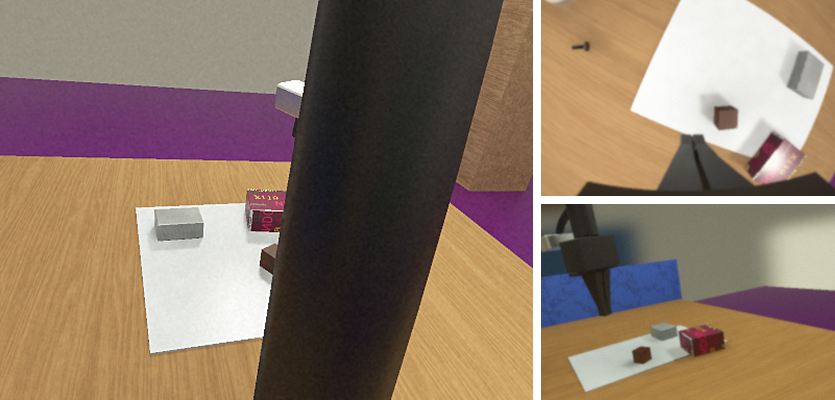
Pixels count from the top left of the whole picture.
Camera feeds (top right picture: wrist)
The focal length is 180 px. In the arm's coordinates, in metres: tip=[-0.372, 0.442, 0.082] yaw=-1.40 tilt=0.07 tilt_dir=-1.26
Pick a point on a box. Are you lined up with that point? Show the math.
Box: at (775, 159)
Where the gripper would land: (680, 109)
Offset right in the image ≈ 0.143 m
Offset up in the image ≈ -0.077 m
Image right, in the arm's axes = (cos(yaw), sin(yaw)) = (cos(-1.40), sin(-1.40)) = (0.170, -0.985)
Image up, in the arm's axes = (-sin(yaw), cos(yaw)) = (0.985, 0.170)
Move = offset right × image right + offset up × image up = 0.143 × (0.170, -0.985) + (-0.077) × (0.985, 0.170) = (-0.052, -0.154) m
Target = tip + move = (-0.372, 0.442) + (-0.052, -0.154) = (-0.424, 0.288) m
Distance to move = √((-0.052)² + (-0.154)²) = 0.163 m
Lined up (within 0.02 m)? 0.163 ≥ 0.02, so no
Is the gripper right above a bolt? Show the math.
Bolt: at (581, 46)
Where the gripper would land: (680, 109)
Offset right in the image ≈ -0.143 m
Offset up in the image ≈ 0.092 m
Image right, in the arm's axes = (cos(yaw), sin(yaw)) = (cos(-1.40), sin(-1.40)) = (0.170, -0.985)
Image up, in the arm's axes = (-sin(yaw), cos(yaw)) = (0.985, 0.170)
Move = offset right × image right + offset up × image up = -0.143 × (0.170, -0.985) + 0.092 × (0.985, 0.170) = (0.066, 0.156) m
Target = tip + move = (-0.372, 0.442) + (0.066, 0.156) = (-0.306, 0.598) m
Distance to move = √(0.066² + 0.156²) = 0.169 m
Lined up (within 0.02 m)? 0.169 ≥ 0.02, so no
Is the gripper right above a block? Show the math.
Block: at (726, 117)
Where the gripper would land: (680, 109)
Offset right in the image ≈ 0.059 m
Offset up in the image ≈ -0.006 m
Image right, in the arm's axes = (cos(yaw), sin(yaw)) = (cos(-1.40), sin(-1.40)) = (0.170, -0.985)
Image up, in the arm's axes = (-sin(yaw), cos(yaw)) = (0.985, 0.170)
Move = offset right × image right + offset up × image up = 0.059 × (0.170, -0.985) + (-0.006) × (0.985, 0.170) = (0.004, -0.059) m
Target = tip + move = (-0.372, 0.442) + (0.004, -0.059) = (-0.368, 0.383) m
Distance to move = √(0.004² + (-0.059)²) = 0.059 m
Lined up (within 0.02 m)? 0.059 ≥ 0.02, so no
